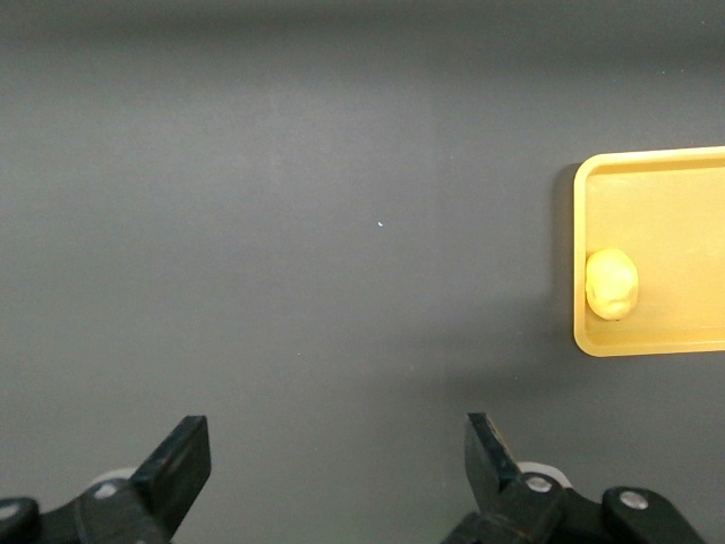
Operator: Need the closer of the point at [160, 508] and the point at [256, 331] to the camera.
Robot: Should be the point at [160, 508].
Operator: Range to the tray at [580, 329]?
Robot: Somewhere near 57.9 centimeters.
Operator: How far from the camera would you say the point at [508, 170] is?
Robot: Maybe 58.2 centimeters.
